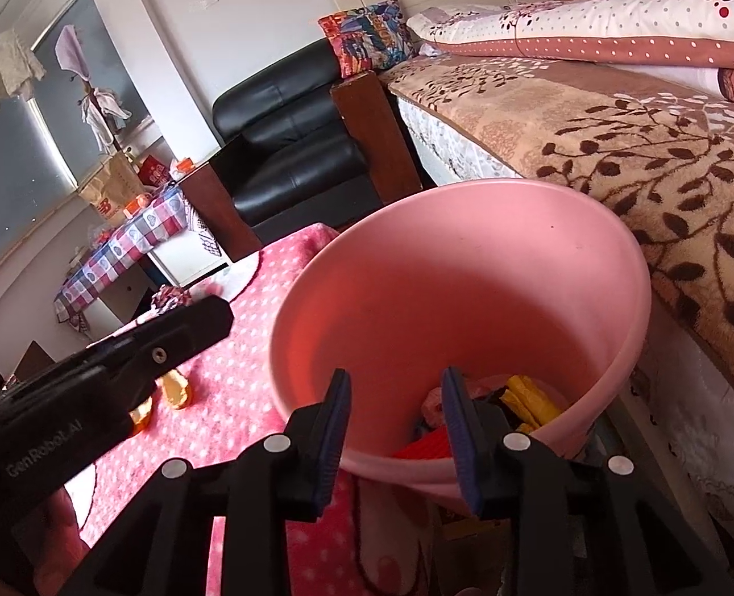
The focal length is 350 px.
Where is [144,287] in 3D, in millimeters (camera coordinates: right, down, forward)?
(-1487, -58, 1986)

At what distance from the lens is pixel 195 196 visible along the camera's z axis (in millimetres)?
1302

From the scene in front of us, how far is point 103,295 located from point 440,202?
210.6 cm

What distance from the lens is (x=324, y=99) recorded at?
1479 mm

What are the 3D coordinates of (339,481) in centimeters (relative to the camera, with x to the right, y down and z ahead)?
(-1.9, 11.3, 19.5)

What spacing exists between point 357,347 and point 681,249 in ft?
0.81

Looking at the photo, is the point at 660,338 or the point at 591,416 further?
the point at 660,338

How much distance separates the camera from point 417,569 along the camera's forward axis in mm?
209

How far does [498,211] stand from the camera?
0.25m

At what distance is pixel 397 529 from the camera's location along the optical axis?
0.711 ft

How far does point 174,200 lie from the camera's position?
131.6 cm

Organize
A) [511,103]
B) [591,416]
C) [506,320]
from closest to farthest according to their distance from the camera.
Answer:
[591,416], [506,320], [511,103]

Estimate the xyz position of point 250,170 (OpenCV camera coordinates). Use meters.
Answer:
(-0.561, -0.597, 1.517)

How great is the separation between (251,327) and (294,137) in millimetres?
1519

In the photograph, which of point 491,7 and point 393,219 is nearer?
point 393,219

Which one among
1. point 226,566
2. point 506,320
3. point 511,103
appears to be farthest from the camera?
point 511,103

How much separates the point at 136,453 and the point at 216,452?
126 mm

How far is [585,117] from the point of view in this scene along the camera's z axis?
29.6cm

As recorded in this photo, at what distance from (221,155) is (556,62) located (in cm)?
131.4

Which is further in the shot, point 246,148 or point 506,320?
point 246,148

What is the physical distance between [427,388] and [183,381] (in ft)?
0.75

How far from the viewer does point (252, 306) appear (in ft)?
1.07

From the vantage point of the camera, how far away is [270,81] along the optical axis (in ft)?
4.92
